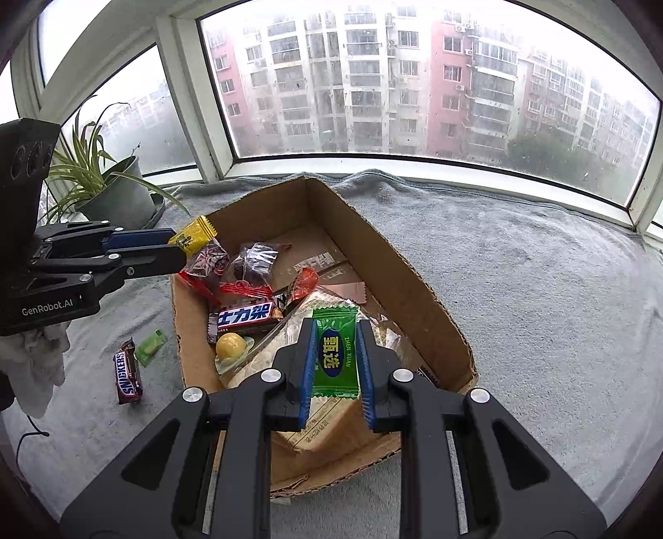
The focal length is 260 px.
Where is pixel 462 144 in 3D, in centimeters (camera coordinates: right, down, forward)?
(19.3, -17.5, 31.8)

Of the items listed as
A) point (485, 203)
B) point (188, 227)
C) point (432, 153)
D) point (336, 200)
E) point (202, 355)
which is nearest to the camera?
point (188, 227)

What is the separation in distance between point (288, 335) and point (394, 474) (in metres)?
0.13

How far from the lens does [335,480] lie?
0.297ft

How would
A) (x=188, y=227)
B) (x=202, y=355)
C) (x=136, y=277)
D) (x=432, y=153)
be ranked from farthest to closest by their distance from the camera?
(x=432, y=153)
(x=202, y=355)
(x=188, y=227)
(x=136, y=277)

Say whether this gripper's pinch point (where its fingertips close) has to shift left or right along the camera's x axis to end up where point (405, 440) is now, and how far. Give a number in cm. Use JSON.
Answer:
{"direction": "right", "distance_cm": 1.9}

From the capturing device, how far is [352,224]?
22.8 cm

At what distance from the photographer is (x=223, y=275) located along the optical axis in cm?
23.1

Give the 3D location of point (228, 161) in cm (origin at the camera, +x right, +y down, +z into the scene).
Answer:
(-18.5, -18.0, 40.3)

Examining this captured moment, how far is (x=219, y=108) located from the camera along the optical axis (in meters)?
0.34

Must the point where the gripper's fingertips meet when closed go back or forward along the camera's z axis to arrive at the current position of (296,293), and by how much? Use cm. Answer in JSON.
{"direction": "forward", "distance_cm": 8.0}

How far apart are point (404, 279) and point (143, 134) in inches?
22.76

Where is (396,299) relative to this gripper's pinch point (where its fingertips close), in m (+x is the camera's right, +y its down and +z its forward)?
(0.049, -0.006, 0.069)

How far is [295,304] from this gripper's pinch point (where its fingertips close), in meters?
0.09

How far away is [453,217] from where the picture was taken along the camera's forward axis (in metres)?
0.29

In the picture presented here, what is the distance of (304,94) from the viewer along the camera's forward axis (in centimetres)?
31.3

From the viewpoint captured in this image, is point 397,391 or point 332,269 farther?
point 332,269

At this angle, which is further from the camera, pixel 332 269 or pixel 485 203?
pixel 485 203

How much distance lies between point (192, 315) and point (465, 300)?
24.9 centimetres

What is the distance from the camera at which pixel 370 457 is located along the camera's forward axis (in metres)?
0.11

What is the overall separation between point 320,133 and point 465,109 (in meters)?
0.22

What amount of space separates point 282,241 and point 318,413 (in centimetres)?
20.1

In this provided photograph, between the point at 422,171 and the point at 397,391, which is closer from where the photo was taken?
the point at 397,391

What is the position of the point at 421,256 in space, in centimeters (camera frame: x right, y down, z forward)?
(9.4, -0.6, 26.0)

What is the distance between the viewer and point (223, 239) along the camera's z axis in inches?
10.44

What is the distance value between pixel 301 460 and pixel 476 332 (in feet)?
0.59

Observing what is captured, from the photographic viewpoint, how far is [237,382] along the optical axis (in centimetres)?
15.4
